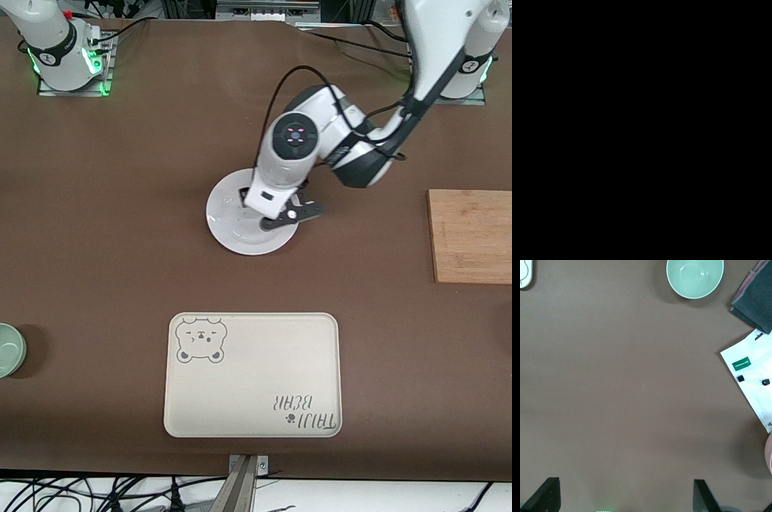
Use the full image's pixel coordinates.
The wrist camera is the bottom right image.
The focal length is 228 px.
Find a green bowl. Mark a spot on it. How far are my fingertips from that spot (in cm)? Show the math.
Where the fingertips would meet: pixel (628, 484), depth ≈ 16.4 cm
Green bowl: pixel (695, 276), depth ≈ 51.6 cm
Forward = object depth − fingertip depth = 51.6 − 16.4 = 35.2 cm
Right of the fingertips ≈ 12.9 cm
Down from the fingertips ≈ -34.6 cm
Total distance = √(forward² + right² + down²) = √(35.2² + 12.9² + (-34.6)²) = 51.0 cm
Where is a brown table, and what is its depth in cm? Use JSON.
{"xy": [613, 377], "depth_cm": 59.0}
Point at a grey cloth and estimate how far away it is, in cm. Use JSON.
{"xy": [768, 292], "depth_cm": 51.7}
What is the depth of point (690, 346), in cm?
56.6
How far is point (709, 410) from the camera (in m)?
0.608
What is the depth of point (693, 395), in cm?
59.9
